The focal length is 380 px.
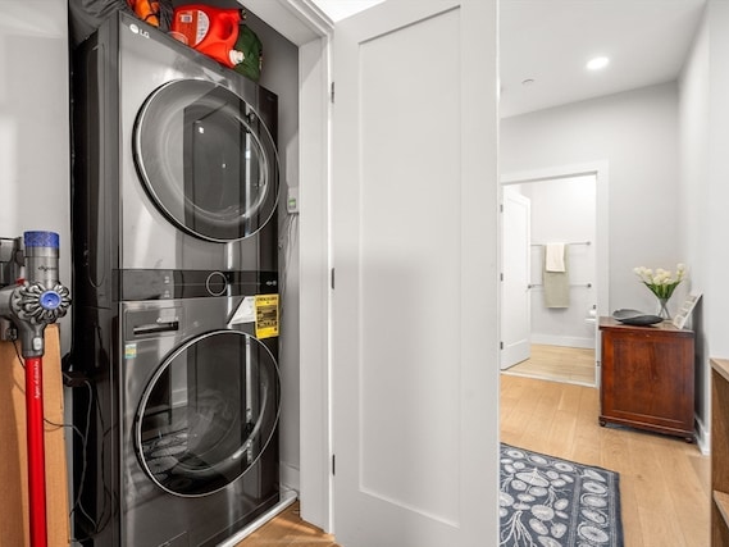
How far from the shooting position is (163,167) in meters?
1.26

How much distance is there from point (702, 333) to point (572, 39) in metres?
2.17

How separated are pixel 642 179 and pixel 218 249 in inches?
147

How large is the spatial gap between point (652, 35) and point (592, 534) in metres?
3.17

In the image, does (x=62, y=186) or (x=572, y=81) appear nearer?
(x=62, y=186)

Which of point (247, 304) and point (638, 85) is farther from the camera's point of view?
point (638, 85)

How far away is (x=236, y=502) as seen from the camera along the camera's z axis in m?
1.50

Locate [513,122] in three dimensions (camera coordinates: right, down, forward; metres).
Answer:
(1.56, -1.59, 4.10)

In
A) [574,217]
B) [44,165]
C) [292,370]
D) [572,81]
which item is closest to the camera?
[44,165]

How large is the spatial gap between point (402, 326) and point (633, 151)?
3.36 meters

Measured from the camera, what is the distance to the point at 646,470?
2.15m

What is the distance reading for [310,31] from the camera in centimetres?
152

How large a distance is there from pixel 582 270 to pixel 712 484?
16.6ft

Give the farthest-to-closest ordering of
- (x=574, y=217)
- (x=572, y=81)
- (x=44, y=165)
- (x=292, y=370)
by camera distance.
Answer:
(x=574, y=217), (x=572, y=81), (x=292, y=370), (x=44, y=165)

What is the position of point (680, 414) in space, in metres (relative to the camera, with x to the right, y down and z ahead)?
(2.03, 0.91, 2.56)

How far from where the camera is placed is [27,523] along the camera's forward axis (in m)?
0.98

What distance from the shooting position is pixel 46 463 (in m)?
1.04

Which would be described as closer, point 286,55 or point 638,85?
point 286,55

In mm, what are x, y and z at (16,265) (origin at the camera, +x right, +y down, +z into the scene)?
(-930, -20, 973)

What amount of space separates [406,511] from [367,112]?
4.84 ft

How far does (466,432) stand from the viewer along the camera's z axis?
49.2 inches

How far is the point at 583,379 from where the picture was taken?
3880 millimetres

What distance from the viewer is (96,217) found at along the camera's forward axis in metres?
1.24
